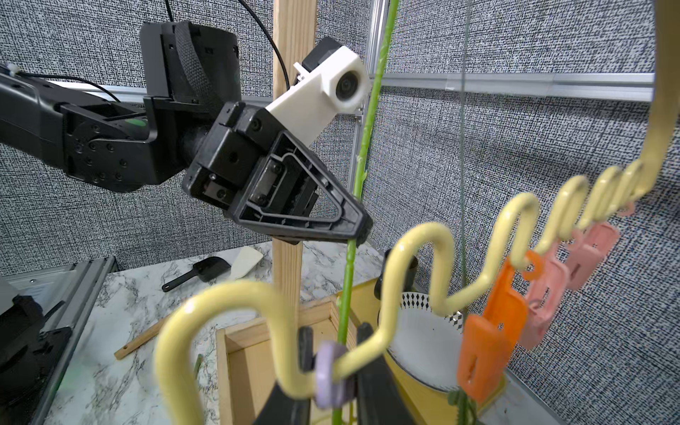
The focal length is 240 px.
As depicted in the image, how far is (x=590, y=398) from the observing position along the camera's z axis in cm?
36.6

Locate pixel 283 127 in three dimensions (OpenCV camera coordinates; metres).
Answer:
(-0.031, -0.048, 0.156)

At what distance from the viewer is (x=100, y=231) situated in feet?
2.006

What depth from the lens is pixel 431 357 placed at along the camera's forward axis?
46.5 cm

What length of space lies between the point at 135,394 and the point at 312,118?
0.491m

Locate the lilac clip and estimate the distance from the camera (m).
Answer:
(327,372), 0.070 m

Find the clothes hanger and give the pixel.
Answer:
[423, 237]

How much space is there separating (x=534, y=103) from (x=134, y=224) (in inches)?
36.88

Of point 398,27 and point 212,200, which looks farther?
point 398,27

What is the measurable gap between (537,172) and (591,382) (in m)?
0.314

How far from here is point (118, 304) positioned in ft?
1.697

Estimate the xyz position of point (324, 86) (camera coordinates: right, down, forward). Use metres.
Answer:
(-0.005, -0.078, 0.165)

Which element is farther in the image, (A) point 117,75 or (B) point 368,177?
(B) point 368,177

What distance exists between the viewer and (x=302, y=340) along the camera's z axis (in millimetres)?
86

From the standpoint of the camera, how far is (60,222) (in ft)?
1.865

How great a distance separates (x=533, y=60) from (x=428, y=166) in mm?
277

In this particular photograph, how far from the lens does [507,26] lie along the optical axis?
42.9 cm

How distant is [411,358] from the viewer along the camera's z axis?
461 mm

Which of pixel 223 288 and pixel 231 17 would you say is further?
pixel 231 17
